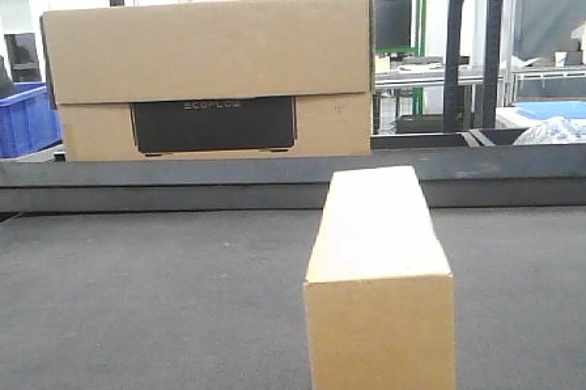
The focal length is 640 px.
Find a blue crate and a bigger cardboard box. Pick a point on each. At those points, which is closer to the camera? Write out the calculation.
Blue crate: at (0, 119), depth ≈ 164.3 cm
Bigger cardboard box: at (207, 76), depth ≈ 93.8 cm
Comparison: 93.8 < 164.3
Closer to the camera: bigger cardboard box
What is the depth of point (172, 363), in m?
0.513
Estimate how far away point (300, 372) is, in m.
0.485
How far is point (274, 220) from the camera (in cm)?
90.0
